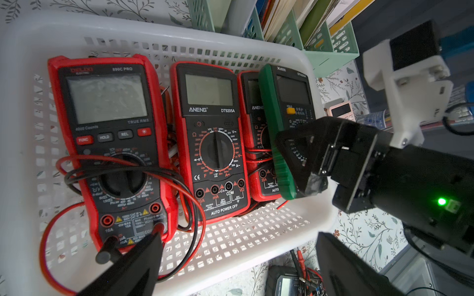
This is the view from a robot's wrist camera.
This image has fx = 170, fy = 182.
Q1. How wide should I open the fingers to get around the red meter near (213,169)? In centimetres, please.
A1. 8.3 centimetres

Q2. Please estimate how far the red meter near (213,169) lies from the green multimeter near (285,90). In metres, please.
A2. 0.143 metres

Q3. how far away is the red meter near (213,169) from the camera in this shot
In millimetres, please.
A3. 204 millimetres

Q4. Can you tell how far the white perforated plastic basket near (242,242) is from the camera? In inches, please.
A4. 8.3 inches

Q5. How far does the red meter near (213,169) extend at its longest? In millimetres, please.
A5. 183 millimetres

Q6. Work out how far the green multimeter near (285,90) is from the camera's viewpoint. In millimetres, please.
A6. 236 millimetres

